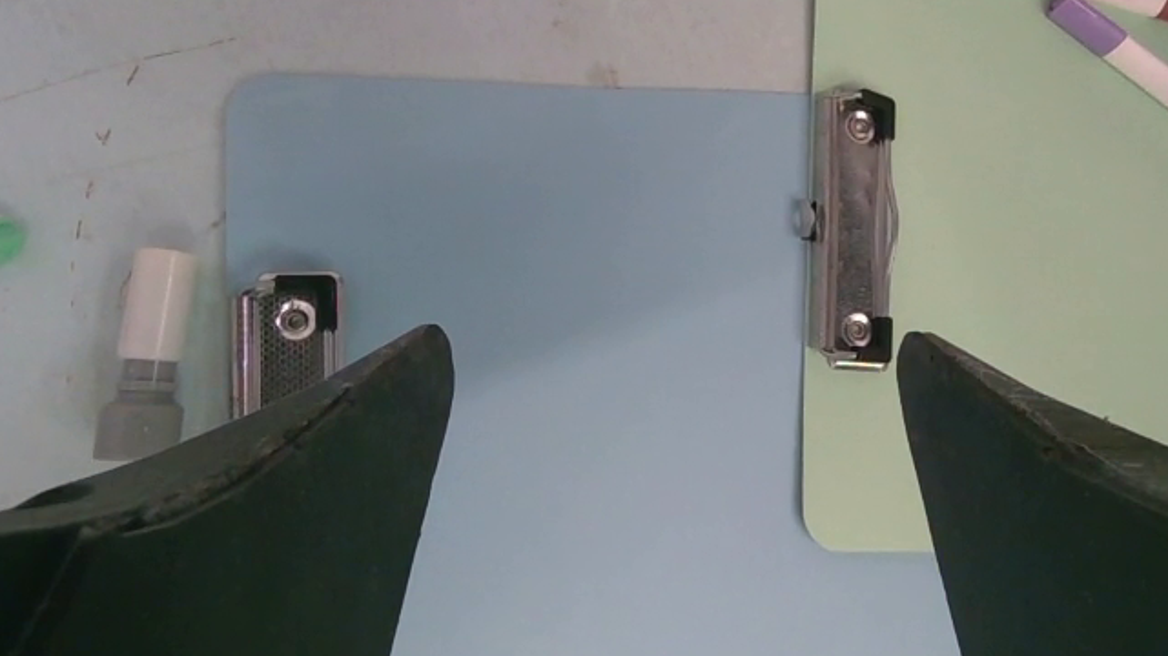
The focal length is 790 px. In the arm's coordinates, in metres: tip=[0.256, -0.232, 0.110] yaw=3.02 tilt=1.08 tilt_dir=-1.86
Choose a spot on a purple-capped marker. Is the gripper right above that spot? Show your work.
Purple-capped marker: at (1159, 81)
Going straight down, the gripper lands at: (579, 371)
Gap right in the picture ≈ 0.235 m
Gap up in the picture ≈ 0.117 m
Picture right, in the arm's axes = (cos(yaw), sin(yaw)) = (cos(3.02), sin(3.02)) = (-0.993, 0.121)
Picture up, in the arm's axes = (-sin(yaw), cos(yaw)) = (-0.121, -0.993)
Move = gap right × picture right + gap up × picture up = 0.235 × (-0.993, 0.121) + 0.117 × (-0.121, -0.993) = (-0.248, -0.088) m
Target = tip + move = (0.256, -0.232) + (-0.248, -0.088) = (0.008, -0.320) m
Distance to move = √((-0.248)² + (-0.088)²) = 0.263 m
Lined up (within 0.02 m)? 0.263 ≥ 0.02, so no
